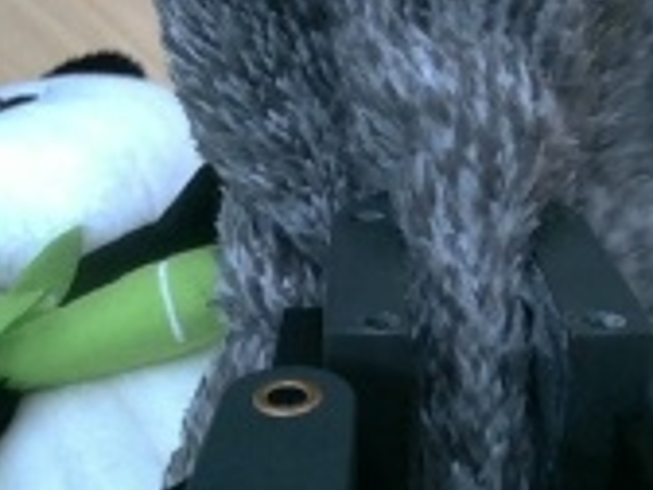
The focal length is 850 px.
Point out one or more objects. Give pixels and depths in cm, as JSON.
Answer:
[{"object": "panda", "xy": [17, 184], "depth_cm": 19.5}, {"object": "cloth", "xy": [437, 1], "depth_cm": 9.0}]

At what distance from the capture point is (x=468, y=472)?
0.263ft

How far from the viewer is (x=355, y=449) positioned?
66mm

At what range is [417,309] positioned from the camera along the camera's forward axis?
8.4 centimetres

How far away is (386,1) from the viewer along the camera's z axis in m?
0.092

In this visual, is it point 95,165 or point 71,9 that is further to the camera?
point 71,9

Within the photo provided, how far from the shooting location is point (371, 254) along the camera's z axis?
88 mm

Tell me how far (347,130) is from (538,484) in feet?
0.146

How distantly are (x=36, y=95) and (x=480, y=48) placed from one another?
0.540ft

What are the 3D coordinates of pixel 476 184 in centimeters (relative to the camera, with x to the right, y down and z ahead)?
(1.6, -0.6, 8.6)

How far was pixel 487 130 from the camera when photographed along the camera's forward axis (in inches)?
3.42

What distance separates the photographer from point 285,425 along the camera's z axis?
2.68 inches

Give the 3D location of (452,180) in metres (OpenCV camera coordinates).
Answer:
(0.013, -0.007, 0.087)

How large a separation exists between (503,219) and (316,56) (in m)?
0.033

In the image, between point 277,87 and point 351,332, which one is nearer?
point 351,332

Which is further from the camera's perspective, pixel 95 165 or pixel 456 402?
pixel 95 165

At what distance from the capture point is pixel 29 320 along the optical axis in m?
0.177
